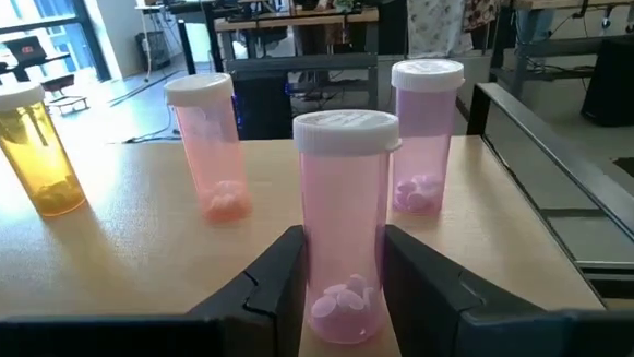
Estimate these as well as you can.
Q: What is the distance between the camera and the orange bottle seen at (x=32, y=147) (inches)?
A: 6.4 in
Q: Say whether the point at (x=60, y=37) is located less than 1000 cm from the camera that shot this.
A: yes
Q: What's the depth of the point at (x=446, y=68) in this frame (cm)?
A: 13.1 cm
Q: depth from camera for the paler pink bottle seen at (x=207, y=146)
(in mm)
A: 146 mm
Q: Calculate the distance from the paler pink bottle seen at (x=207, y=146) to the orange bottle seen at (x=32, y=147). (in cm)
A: 8.9 cm
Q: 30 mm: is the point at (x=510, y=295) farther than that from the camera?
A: yes
